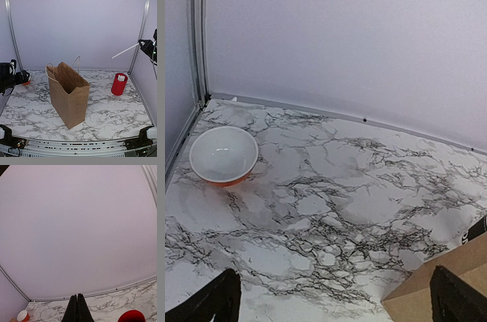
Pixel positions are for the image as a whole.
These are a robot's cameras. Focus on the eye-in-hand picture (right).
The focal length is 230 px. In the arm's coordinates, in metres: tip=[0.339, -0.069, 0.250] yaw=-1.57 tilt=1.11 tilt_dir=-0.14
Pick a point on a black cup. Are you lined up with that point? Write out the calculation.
Black cup: at (479, 229)
Going straight down, the gripper lands at: (288, 304)
Gap right in the image ≈ 0.331 m
Gap up in the image ≈ 0.105 m
Image right, in the arm's axes = (cos(yaw), sin(yaw)) = (cos(-1.57), sin(-1.57)) = (0.001, -1.000)
Image up, in the arm's axes = (-sin(yaw), cos(yaw)) = (1.000, 0.001)
Move = gap right × image right + gap up × image up = 0.331 × (0.001, -1.000) + 0.105 × (1.000, 0.001) = (0.105, -0.331) m
New position = tip + move = (0.339, -0.069) + (0.105, -0.331) = (0.444, -0.400) m
Distance to move = √(0.105² + (-0.331)²) = 0.347 m
Lined up (within 0.02 m)? 0.347 ≥ 0.02, so no
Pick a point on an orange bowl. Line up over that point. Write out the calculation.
Orange bowl: at (223, 155)
Going straight down, the gripper lands at: (288, 304)
Gap right in the image ≈ -0.141 m
Gap up in the image ≈ 0.231 m
Image right, in the arm's axes = (cos(yaw), sin(yaw)) = (cos(-1.57), sin(-1.57)) = (0.001, -1.000)
Image up, in the arm's axes = (-sin(yaw), cos(yaw)) = (1.000, 0.001)
Move = gap right × image right + gap up × image up = -0.141 × (0.001, -1.000) + 0.231 × (1.000, 0.001) = (0.231, 0.141) m
New position = tip + move = (0.339, -0.069) + (0.231, 0.141) = (0.570, 0.072) m
Distance to move = √(0.231² + 0.141²) = 0.271 m
Lined up to begin with (within 0.02 m)? 0.271 ≥ 0.02, so no
